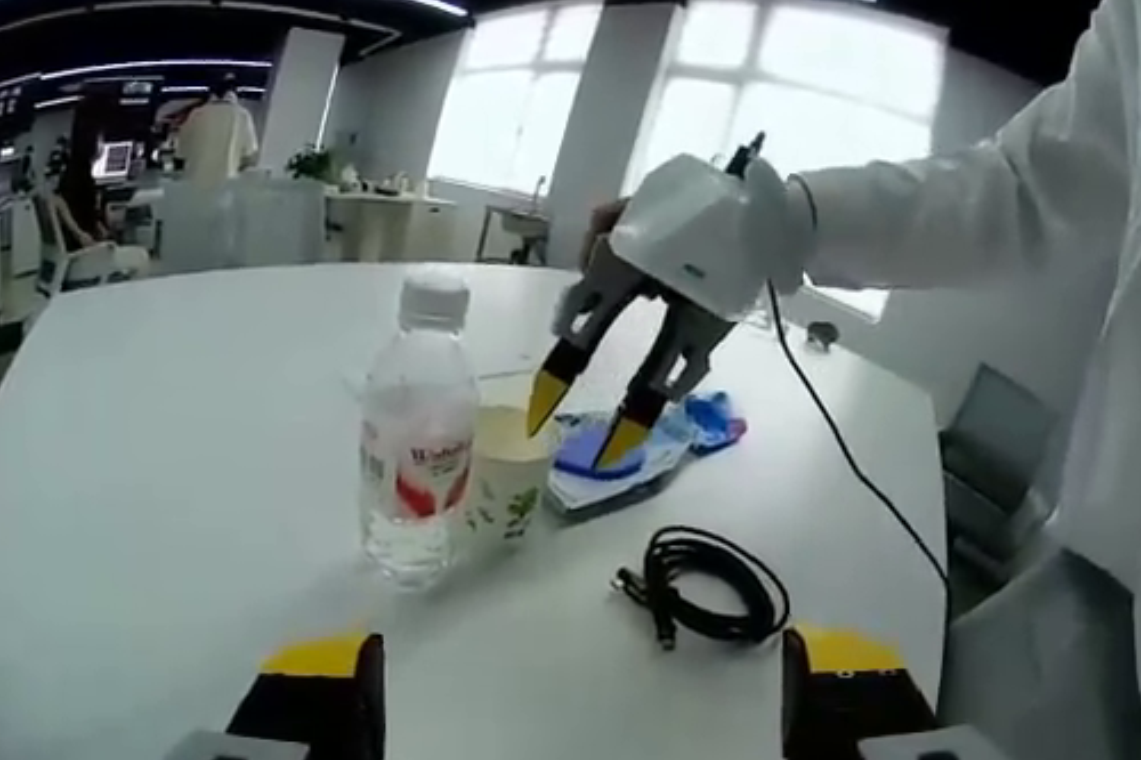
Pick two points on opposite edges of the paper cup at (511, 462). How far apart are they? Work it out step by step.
Real size ~ 9.6 cm
Endpoints: (497, 548), (521, 409)
Size in pixels = sqrt((521 - 497)**2 + (548 - 409)**2) = 141 px
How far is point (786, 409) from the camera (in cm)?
77.3
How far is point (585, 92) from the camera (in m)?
2.843
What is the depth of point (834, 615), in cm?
33.2
